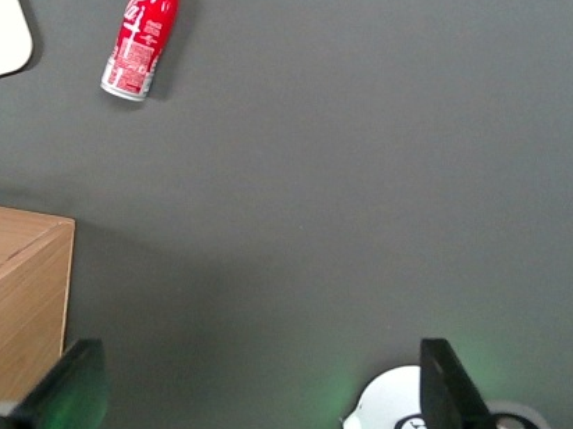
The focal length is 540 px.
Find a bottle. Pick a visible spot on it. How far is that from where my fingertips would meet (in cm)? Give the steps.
Where the fingertips would meet: at (256, 349), depth: about 15.5 cm
Bottle: at (149, 15), depth: about 58.3 cm
Forward = object depth - fingertip depth = 58.3 - 15.5 = 42.8 cm
Right of the fingertips: about -14.4 cm
Down from the fingertips: about -21.7 cm
Total distance = sqrt(forward^2 + right^2 + down^2) = sqrt(42.8^2 + (-14.4)^2 + (-21.7)^2) = 50.1 cm
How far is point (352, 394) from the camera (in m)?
0.746
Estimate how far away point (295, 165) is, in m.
0.674
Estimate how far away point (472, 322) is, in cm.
72.6
